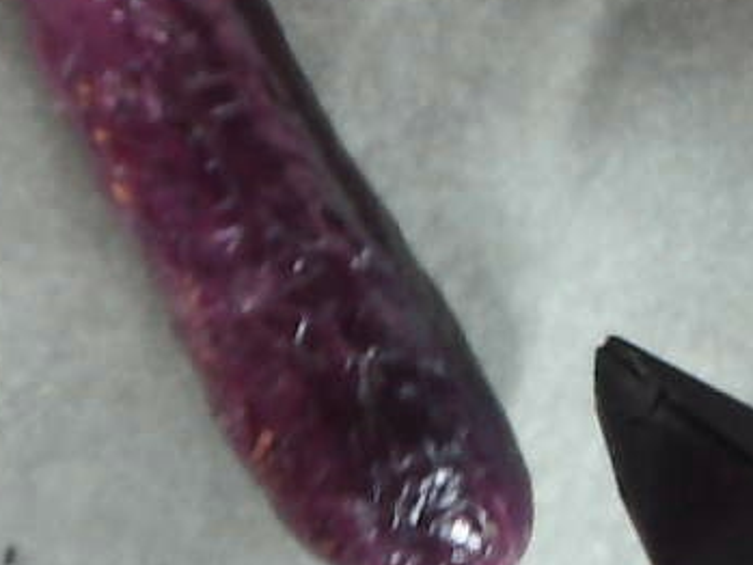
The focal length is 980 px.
Operator: How far must the jaws travel forward to reach the level of the eggplant?
Robot: 1.9 cm
Operator: Which way, and how far, should the hand shift sideways to be centered on the eggplant?
Robot: left 0.8 cm
